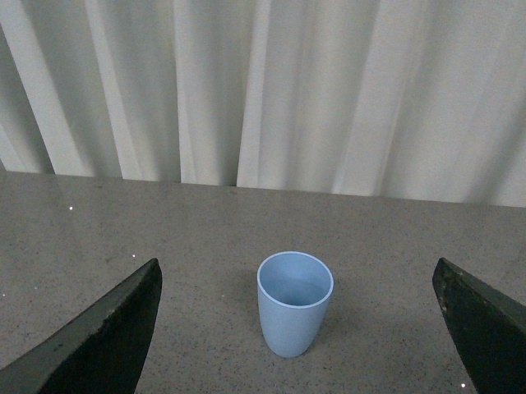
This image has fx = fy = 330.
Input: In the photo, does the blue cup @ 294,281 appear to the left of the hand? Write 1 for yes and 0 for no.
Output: 0
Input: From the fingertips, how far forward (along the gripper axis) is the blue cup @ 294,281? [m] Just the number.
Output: 0.209
